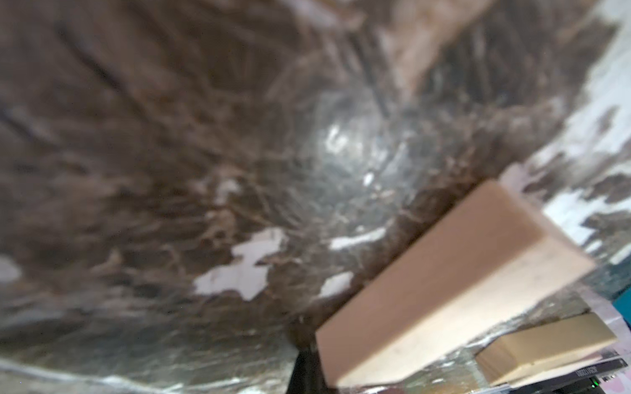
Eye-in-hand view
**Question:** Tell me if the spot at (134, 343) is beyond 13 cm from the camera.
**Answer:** no

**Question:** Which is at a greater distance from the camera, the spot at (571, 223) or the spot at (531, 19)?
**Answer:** the spot at (571, 223)

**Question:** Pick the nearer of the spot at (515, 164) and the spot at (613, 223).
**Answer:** the spot at (515, 164)

